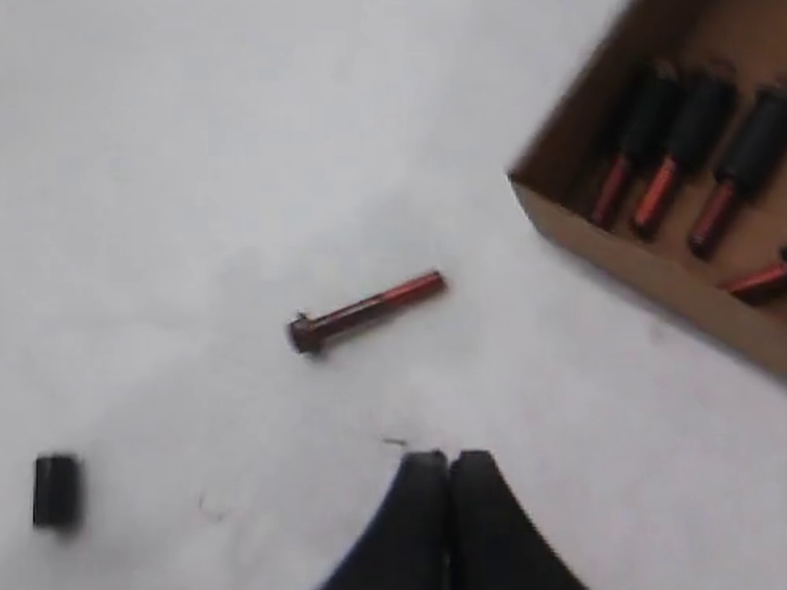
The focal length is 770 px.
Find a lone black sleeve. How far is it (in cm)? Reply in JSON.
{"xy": [59, 492], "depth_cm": 34.6}
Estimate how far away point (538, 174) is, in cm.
29.9
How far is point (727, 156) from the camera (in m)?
0.300
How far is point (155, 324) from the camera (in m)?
0.366
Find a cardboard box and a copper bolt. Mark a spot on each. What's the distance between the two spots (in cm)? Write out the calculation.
Cardboard box: at (688, 292), depth ≈ 26.5 cm
Copper bolt: at (365, 311), depth ≈ 33.5 cm
Offset in the image plane ≈ 11.8 cm
Depth offset = 33.5 - 26.5 = 7.0 cm
Total distance = sqrt(offset in the image plane^2 + depth offset^2) = sqrt(11.8^2 + 7.0^2) = 13.7 cm
